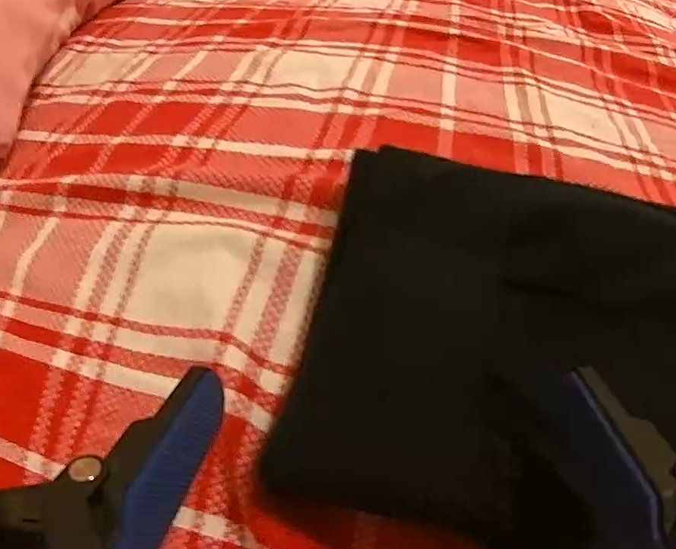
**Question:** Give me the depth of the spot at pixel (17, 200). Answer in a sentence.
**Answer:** In this image, the depth of the spot at pixel (17, 200) is roughly 0.195 metres.

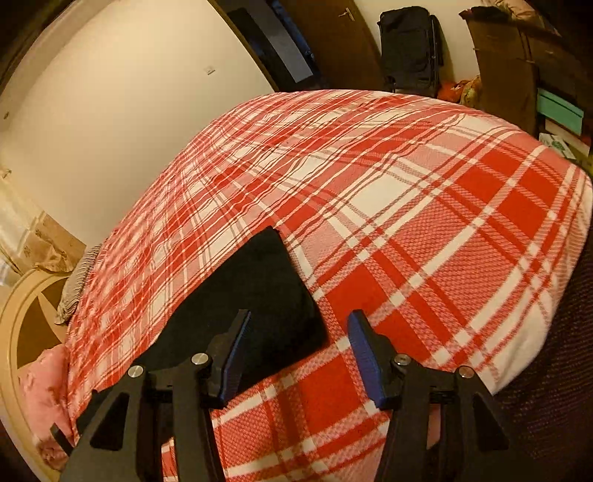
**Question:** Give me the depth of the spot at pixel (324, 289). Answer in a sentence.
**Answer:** In this image, the depth of the spot at pixel (324, 289) is roughly 0.150 metres.

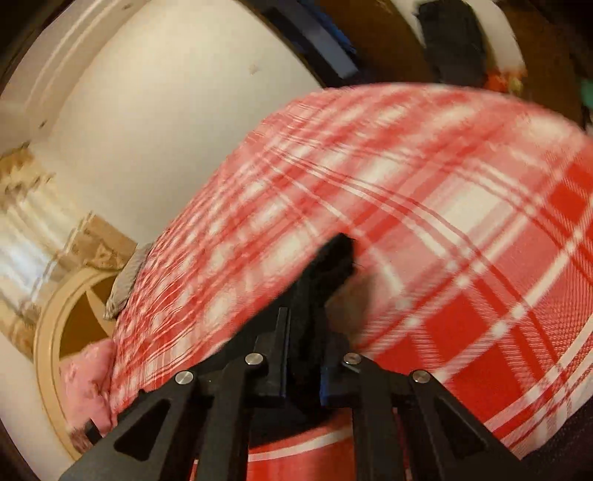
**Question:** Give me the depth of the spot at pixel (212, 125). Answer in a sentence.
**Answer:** In this image, the depth of the spot at pixel (212, 125) is roughly 1.877 metres.

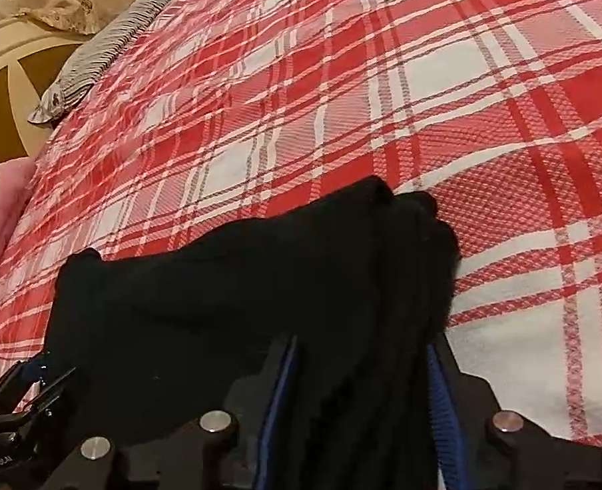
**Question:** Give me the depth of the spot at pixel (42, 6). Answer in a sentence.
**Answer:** In this image, the depth of the spot at pixel (42, 6) is roughly 1.199 metres.

